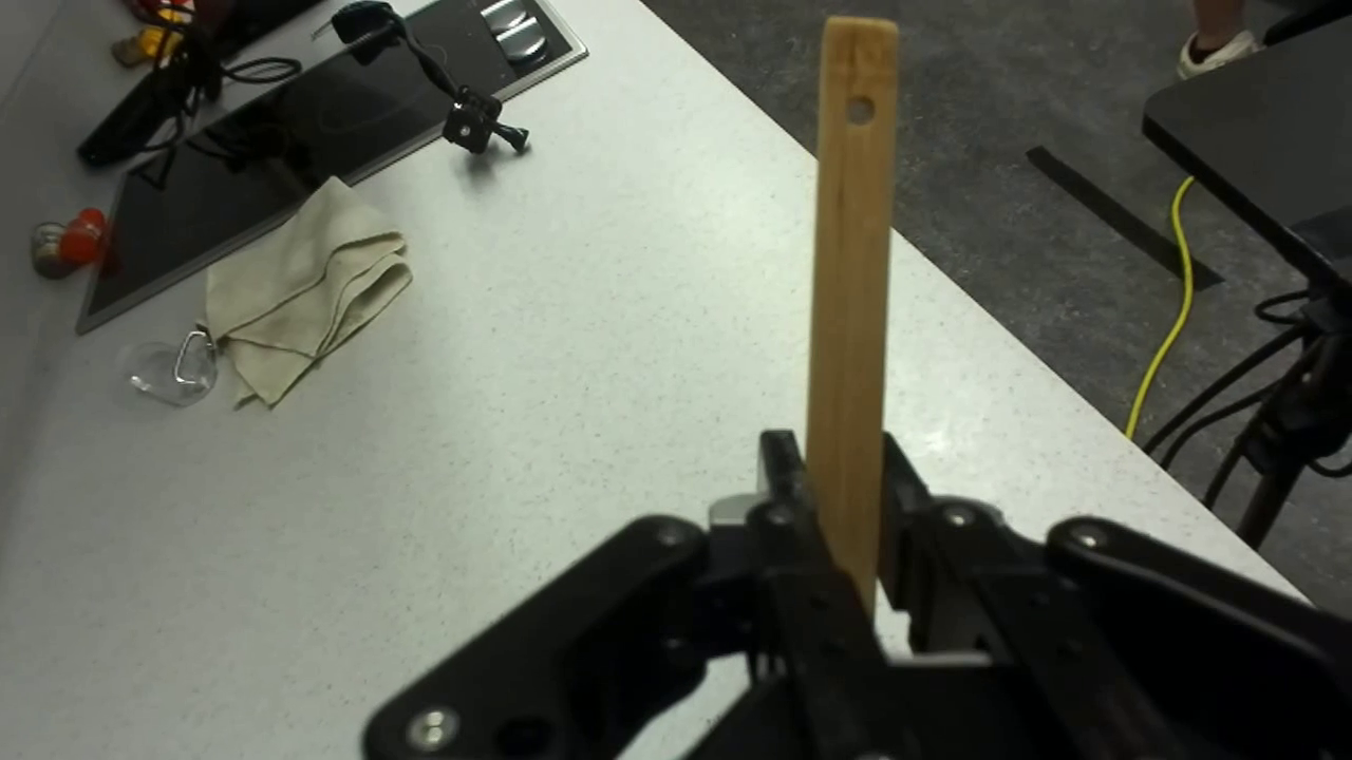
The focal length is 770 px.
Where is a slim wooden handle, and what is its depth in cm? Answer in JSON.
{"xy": [857, 119], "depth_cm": 14.2}
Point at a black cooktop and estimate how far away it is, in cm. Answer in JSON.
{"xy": [354, 114], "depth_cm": 75.4}
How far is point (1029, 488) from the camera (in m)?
0.306
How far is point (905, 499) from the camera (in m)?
0.136
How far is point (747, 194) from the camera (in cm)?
48.0
